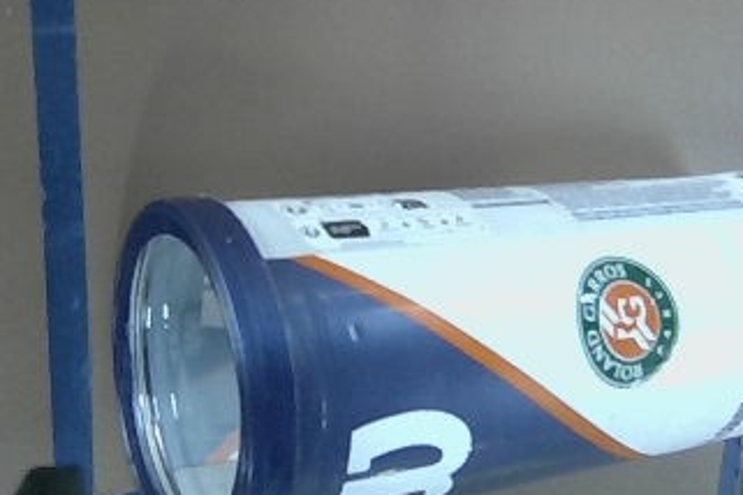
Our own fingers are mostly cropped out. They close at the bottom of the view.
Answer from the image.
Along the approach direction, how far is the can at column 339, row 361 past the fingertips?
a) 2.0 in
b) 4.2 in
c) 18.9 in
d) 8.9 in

a

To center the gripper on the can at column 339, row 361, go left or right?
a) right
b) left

b

